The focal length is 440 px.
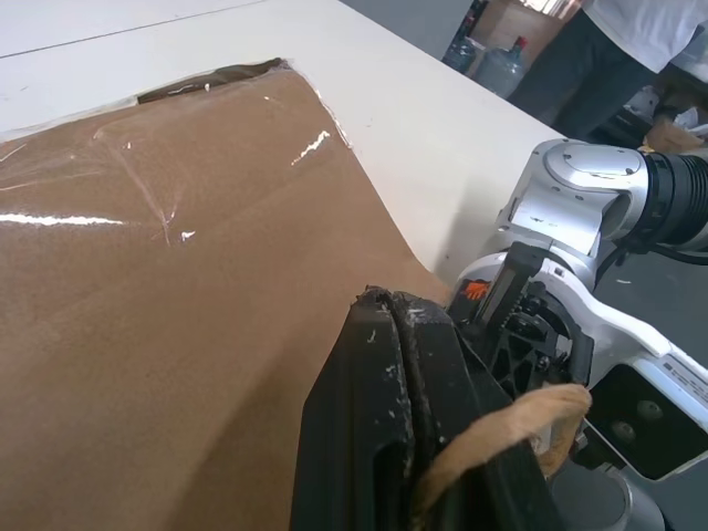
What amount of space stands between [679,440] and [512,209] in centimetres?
13.3

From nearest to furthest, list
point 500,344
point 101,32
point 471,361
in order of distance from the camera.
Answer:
point 471,361 < point 500,344 < point 101,32

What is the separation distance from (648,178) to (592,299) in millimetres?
112

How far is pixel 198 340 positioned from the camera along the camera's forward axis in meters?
0.113

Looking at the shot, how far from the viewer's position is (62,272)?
0.104 metres

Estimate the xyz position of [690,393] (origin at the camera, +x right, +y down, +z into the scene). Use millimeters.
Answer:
(124, 46, 158)

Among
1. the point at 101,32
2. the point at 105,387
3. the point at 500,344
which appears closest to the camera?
the point at 105,387

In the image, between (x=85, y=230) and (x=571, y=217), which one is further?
(x=571, y=217)

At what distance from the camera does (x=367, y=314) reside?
0.078 m

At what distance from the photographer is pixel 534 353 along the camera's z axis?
167 millimetres

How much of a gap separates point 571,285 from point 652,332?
0.034m

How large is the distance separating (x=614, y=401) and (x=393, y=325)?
0.145 metres

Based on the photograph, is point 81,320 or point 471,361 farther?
point 81,320

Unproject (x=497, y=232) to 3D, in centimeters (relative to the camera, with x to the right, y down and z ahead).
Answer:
(7.9, -2.0, 23.9)

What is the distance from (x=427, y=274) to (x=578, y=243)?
0.078m

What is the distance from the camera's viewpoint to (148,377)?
0.104m

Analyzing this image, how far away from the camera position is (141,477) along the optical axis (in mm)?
96

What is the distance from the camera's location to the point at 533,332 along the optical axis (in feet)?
0.567

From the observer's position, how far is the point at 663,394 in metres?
0.160

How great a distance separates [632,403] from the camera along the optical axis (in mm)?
169

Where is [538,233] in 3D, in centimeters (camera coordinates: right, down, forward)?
(9.4, -1.8, 22.1)

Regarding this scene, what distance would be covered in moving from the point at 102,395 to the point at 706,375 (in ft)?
0.666
